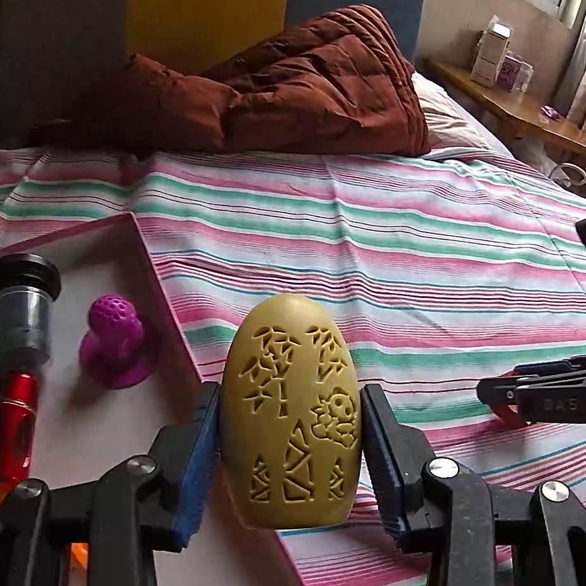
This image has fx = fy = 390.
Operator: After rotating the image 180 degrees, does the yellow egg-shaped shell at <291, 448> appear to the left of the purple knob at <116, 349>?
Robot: yes
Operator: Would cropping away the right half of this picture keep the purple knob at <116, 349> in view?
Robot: yes
